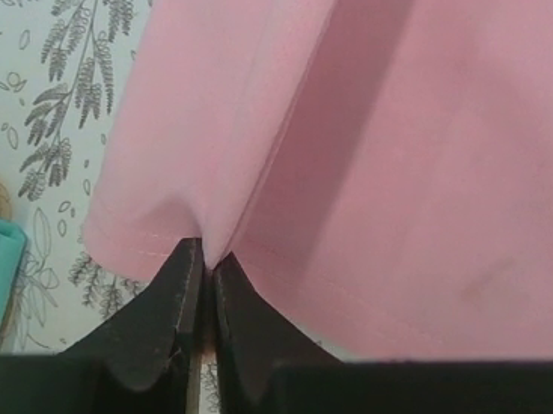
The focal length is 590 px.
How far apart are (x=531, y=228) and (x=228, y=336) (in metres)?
0.11

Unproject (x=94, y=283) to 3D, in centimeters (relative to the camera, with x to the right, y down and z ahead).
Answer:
(-7.1, 3.0, 22.6)

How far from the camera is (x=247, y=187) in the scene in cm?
14.3

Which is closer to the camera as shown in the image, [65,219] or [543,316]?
[543,316]

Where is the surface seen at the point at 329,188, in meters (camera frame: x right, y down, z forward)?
(0.016, -0.006, 0.183)

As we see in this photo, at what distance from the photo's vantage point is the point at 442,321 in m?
0.18

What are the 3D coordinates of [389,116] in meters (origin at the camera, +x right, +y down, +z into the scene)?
(0.032, -0.026, 0.175)

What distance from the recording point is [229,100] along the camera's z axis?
190 millimetres

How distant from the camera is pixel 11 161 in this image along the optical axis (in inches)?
9.05

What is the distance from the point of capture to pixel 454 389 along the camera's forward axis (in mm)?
34

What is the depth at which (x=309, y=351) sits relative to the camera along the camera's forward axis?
0.08m

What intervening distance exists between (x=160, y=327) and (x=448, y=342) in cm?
11.8

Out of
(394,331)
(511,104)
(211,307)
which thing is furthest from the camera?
(394,331)

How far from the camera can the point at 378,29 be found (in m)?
0.17

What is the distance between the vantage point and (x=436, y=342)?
18.4cm

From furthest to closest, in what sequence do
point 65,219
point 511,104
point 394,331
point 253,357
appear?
point 65,219 → point 394,331 → point 511,104 → point 253,357

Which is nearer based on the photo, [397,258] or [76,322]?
[397,258]

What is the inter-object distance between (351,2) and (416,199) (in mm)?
60

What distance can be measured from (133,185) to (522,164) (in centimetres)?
12.4

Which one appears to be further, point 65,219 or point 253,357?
point 65,219

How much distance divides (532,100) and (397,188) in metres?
0.04

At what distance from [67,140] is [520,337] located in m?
0.17

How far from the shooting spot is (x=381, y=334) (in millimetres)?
189
